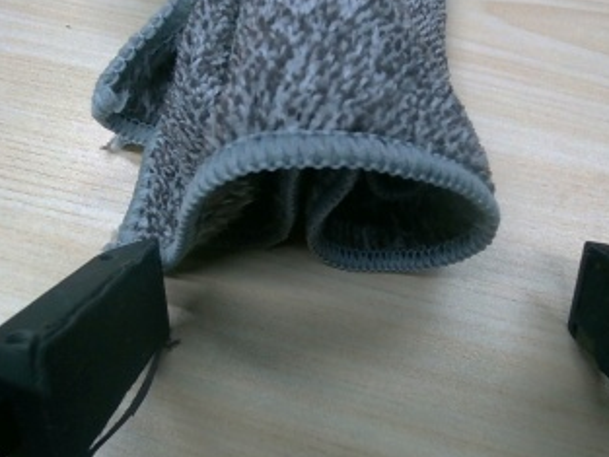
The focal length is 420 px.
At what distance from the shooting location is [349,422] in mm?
86

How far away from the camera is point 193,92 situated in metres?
0.094

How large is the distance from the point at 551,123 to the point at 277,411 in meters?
0.109

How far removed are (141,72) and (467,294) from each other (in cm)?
9.4

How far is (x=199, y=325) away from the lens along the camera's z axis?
9.8 centimetres

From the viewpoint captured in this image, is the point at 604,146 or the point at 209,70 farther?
the point at 604,146

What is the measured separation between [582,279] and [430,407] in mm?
40

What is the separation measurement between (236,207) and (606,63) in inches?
5.02

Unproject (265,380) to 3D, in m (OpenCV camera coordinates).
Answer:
(-0.008, 0.033, 0.091)

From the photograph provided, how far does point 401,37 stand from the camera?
0.235 ft

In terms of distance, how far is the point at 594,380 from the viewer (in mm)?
87

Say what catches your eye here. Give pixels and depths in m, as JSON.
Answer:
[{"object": "grey knitted glove", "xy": [327, 119], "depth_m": 0.060}]

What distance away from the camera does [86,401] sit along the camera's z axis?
62 millimetres

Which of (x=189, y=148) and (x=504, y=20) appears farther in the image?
(x=504, y=20)

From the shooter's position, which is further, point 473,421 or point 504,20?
point 504,20

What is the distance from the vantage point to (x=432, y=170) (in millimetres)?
62

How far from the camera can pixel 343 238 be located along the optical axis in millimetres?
99

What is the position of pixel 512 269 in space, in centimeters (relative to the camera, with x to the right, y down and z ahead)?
(5.1, 1.0, 10.0)
